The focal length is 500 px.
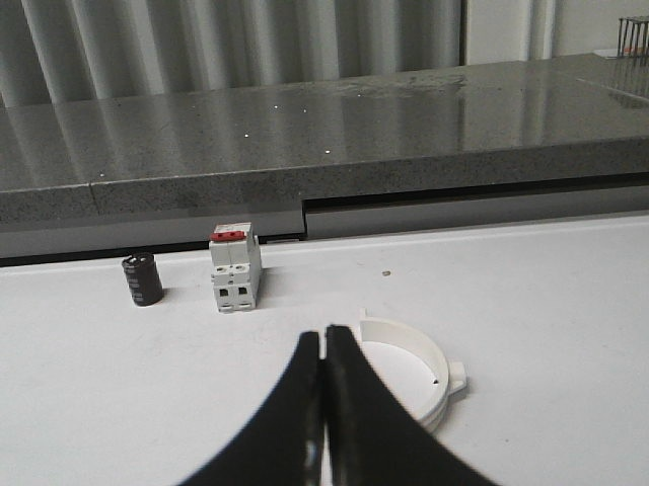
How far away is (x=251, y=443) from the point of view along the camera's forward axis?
0.232 feet

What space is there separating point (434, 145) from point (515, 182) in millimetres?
105

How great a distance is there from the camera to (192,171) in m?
0.568

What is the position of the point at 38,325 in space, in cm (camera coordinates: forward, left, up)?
(48.8, 27.4, -9.1)

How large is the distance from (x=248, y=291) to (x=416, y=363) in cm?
16.8

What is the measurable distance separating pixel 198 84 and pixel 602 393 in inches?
39.16

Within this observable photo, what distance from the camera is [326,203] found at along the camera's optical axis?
1.959 feet

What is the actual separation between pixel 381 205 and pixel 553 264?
19.4 centimetres

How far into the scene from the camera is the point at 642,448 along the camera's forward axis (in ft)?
0.994

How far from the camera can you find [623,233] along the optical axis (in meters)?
0.546

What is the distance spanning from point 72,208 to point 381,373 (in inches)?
15.67

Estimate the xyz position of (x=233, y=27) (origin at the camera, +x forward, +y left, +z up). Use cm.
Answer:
(105.8, 18.4, 42.9)

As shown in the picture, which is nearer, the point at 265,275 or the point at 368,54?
the point at 265,275

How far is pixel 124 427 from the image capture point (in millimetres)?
358

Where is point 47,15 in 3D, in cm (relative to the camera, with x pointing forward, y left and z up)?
(102.9, 56.0, 44.1)

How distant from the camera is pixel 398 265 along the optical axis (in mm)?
526

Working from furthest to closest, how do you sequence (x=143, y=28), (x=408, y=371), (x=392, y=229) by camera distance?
(x=143, y=28) > (x=392, y=229) > (x=408, y=371)

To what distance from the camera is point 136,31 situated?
1.049m

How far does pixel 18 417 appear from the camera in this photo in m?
0.377

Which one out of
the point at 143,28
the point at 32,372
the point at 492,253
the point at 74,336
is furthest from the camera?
the point at 143,28

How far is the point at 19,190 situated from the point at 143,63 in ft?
2.004

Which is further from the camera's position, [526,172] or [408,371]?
[526,172]

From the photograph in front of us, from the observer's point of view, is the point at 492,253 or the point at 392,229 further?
the point at 392,229
